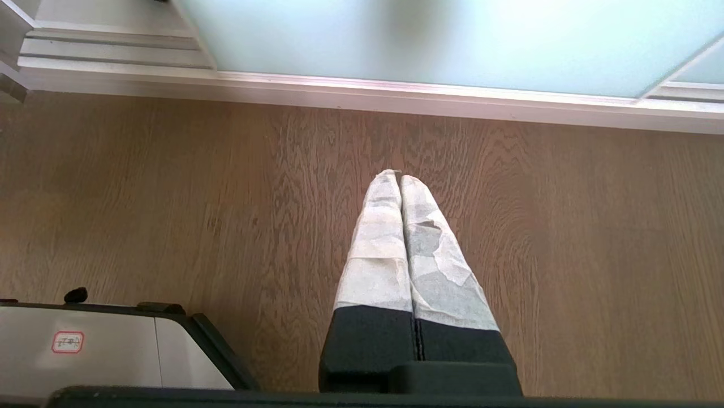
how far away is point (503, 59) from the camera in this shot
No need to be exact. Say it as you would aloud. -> Sixty centimetres.
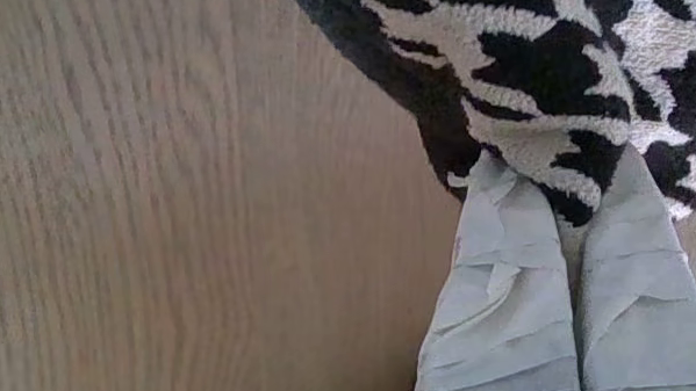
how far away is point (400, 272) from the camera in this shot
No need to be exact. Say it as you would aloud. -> Forty-six centimetres.
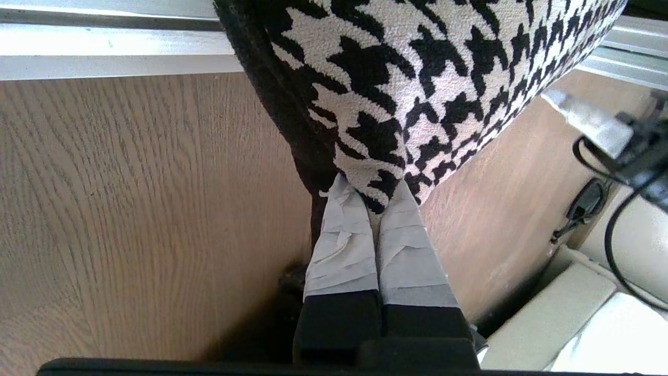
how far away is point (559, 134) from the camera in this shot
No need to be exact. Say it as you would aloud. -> One hundred six centimetres.
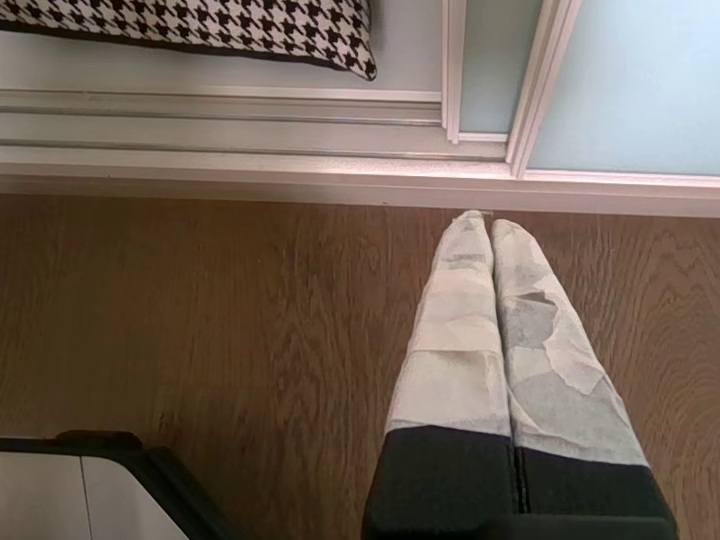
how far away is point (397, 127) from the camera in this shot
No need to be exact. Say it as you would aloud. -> Sixty-five centimetres.
